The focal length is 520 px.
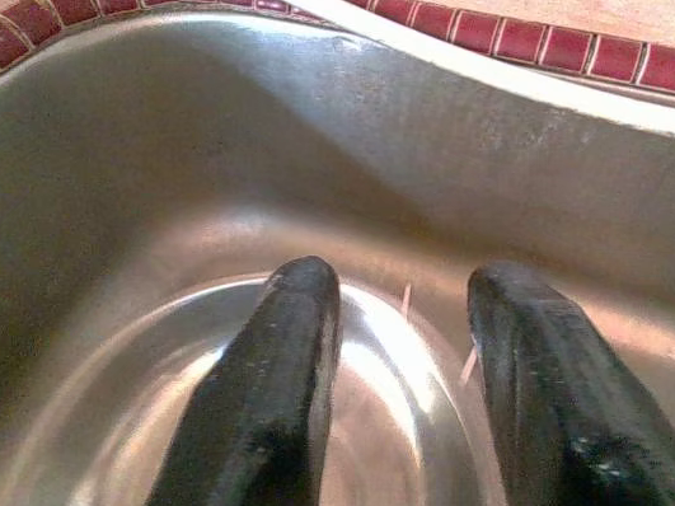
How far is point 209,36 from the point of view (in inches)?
9.43

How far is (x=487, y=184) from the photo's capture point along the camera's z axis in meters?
0.247

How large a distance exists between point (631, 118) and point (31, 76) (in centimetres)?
24.4

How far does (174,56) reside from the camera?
0.808 feet

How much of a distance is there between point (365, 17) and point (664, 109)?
126mm

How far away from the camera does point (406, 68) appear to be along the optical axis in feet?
0.710

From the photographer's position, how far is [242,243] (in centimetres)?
30.7

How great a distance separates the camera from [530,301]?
0.253ft

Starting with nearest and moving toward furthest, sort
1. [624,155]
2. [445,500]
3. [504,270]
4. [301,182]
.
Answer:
[504,270]
[624,155]
[445,500]
[301,182]

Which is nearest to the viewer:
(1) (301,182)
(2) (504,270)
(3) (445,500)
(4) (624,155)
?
(2) (504,270)

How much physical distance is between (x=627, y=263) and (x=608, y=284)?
19 mm

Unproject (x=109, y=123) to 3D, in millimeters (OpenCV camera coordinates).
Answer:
(-114, -65, 253)

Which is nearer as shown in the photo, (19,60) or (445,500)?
(19,60)

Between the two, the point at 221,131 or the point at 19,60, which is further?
the point at 221,131

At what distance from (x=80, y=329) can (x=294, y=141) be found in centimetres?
15.1

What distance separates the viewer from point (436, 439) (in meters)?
0.282

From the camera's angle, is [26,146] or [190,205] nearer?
[26,146]

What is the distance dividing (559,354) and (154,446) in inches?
9.35

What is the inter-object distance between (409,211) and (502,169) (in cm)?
6.4

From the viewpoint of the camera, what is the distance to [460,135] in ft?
0.759

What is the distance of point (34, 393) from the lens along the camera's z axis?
0.803 feet

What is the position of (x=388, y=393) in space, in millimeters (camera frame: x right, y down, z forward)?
(29, 80, 288)

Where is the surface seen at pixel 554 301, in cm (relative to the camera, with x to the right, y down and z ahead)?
(3.4, 0.8, 7.7)
